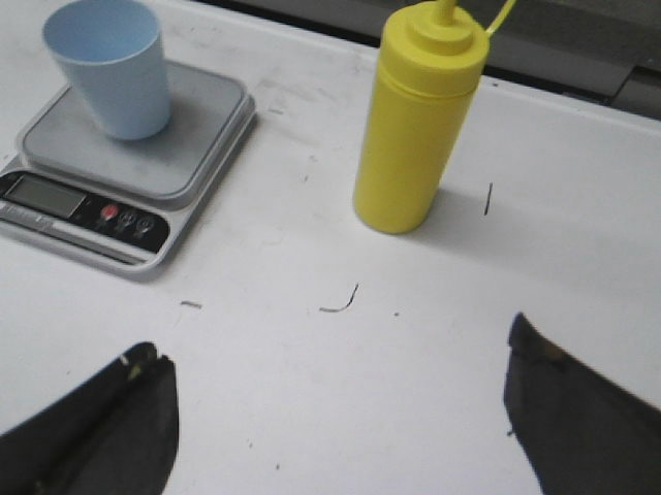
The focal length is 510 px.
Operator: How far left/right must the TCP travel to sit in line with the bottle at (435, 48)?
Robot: 5.4 centimetres right
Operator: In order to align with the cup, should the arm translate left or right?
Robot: Left
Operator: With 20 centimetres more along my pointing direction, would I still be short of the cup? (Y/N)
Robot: Y
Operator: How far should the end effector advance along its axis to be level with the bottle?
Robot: 19.6 centimetres
